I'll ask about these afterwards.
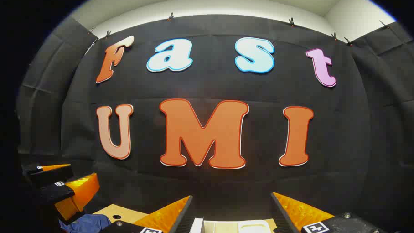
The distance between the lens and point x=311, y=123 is 53.0 cm.
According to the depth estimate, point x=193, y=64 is 63.1 cm from the camera.
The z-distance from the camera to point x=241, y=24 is 63.9 cm.
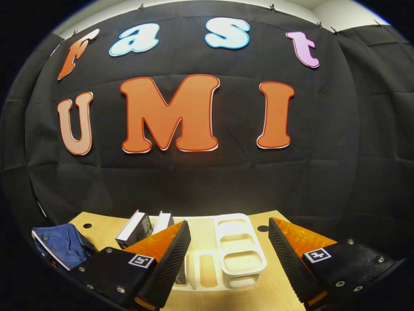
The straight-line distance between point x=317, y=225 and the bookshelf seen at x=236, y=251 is 70.6 cm.
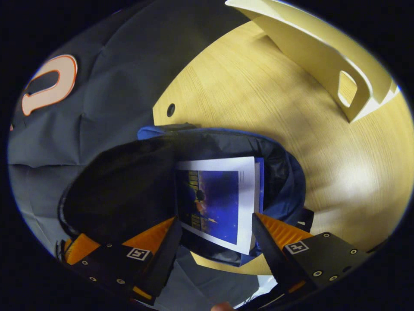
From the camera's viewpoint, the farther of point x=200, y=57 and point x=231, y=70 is point x=200, y=57.
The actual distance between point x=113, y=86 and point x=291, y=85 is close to 53.7 cm.
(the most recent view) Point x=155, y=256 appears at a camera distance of 6.3 cm.
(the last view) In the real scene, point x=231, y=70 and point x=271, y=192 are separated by 32.3 cm, point to point.
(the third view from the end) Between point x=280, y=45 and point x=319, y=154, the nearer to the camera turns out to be point x=319, y=154.
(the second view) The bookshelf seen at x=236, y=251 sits 31.1 cm from the camera.
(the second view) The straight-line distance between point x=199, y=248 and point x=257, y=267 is 25.5 cm.
